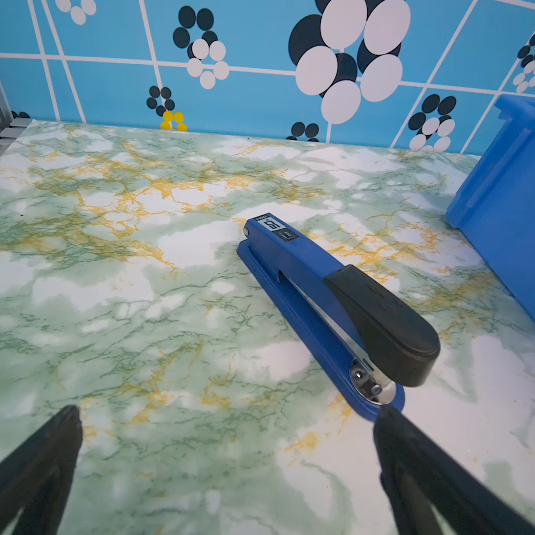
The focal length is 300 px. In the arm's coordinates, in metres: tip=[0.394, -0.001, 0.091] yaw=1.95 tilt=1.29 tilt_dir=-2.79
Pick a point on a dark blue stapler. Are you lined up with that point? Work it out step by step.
Dark blue stapler: pixel (369, 339)
Where the gripper would land if it went straight down: (206, 487)
Offset right in the image ≈ 0.084 m
Offset up in the image ≈ 0.052 m
Image right, in the arm's axes = (cos(yaw), sin(yaw)) = (cos(1.95), sin(1.95)) = (-0.370, 0.929)
Image up, in the arm's axes = (-sin(yaw), cos(yaw)) = (-0.929, -0.370)
Move = offset right · image right + offset up · image up = 0.084 · (-0.370, 0.929) + 0.052 · (-0.929, -0.370) = (-0.079, 0.059) m
New position = tip + move = (0.394, -0.001) + (-0.079, 0.059) = (0.315, 0.058) m
Distance to move = √((-0.079)² + 0.059²) = 0.099 m
Lined up (within 0.02 m)? 0.099 ≥ 0.02, so no
